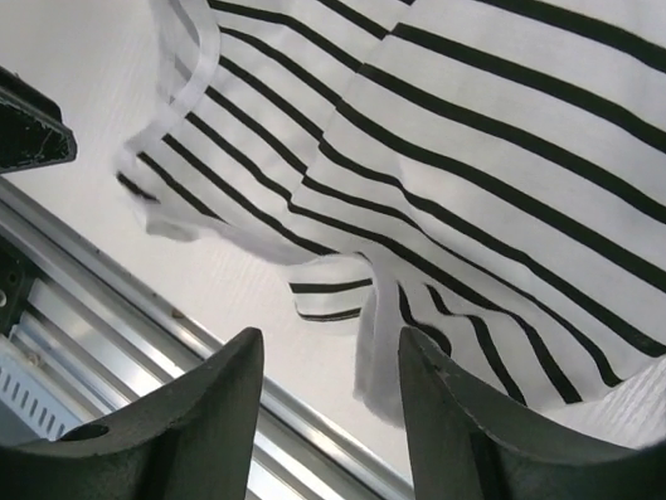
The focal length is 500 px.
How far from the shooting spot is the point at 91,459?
46mm

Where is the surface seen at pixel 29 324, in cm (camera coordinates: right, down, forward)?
(-23.6, 5.8, 38.3)

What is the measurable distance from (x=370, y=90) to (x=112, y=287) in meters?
0.245

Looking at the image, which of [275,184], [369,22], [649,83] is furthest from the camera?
[275,184]

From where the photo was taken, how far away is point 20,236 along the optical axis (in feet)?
1.244

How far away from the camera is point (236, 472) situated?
10.7 centimetres

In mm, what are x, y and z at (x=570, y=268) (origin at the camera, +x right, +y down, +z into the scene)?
(83, 7, 170)

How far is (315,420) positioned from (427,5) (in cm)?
22.9

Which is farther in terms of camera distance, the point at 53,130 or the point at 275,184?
the point at 275,184

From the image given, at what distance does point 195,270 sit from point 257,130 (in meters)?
0.105

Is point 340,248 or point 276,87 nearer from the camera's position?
point 340,248

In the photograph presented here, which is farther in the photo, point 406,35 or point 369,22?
point 369,22

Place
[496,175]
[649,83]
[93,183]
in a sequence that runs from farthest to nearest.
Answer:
[93,183] → [496,175] → [649,83]

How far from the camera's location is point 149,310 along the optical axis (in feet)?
1.124

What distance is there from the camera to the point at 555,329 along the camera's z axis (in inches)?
7.30

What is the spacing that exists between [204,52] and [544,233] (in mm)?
208

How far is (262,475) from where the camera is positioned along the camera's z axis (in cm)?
31.0

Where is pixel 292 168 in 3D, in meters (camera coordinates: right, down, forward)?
(-0.021, -0.042, 0.258)

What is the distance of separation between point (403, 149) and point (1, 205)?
34.8cm

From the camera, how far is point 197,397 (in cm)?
9.0

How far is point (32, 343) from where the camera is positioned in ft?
1.250

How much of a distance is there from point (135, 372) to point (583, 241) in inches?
11.80

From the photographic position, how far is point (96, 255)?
35.7cm
